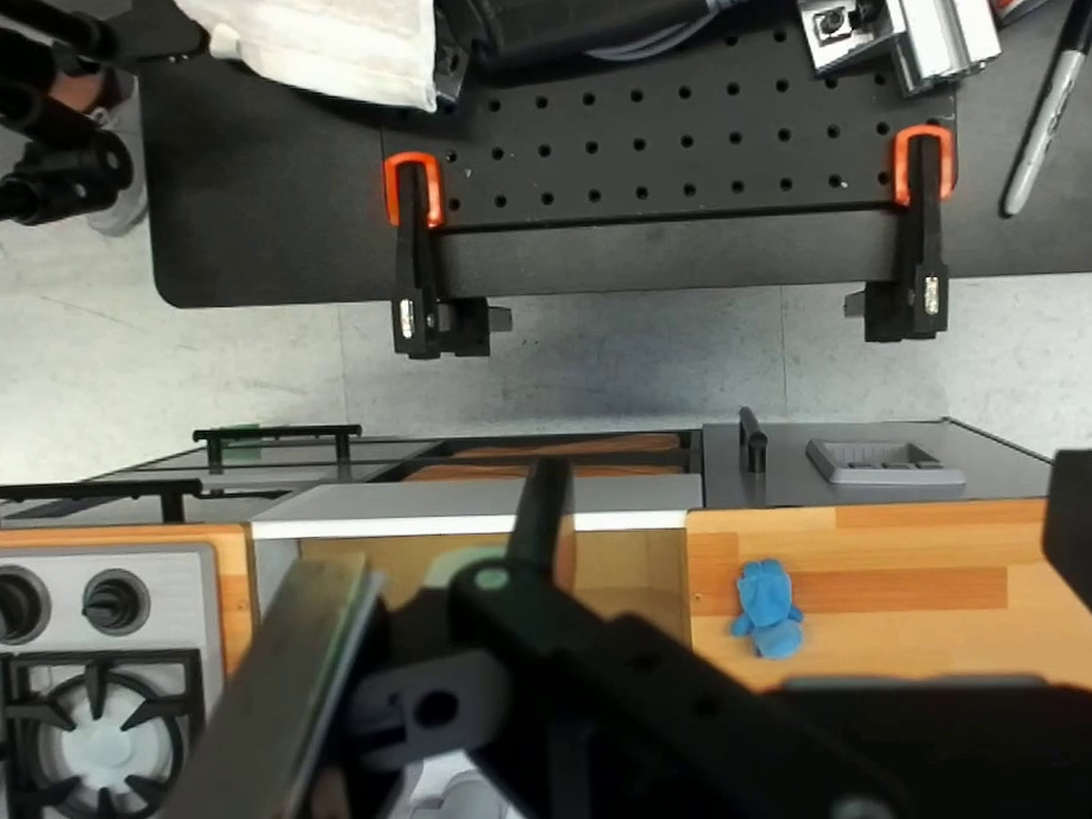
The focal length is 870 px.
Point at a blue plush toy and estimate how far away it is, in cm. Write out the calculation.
Location: (769, 620)
Endpoints: (767, 560), (767, 657)
Span in pixels = 657 - 560 = 97 px
Real span ≈ 6.3 cm
Distance = focal length × real span / span in pixels = 870 × 6.3 / 97 = 56.5 cm
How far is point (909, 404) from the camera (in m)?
1.175
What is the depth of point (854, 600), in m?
0.620
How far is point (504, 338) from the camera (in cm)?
123.2
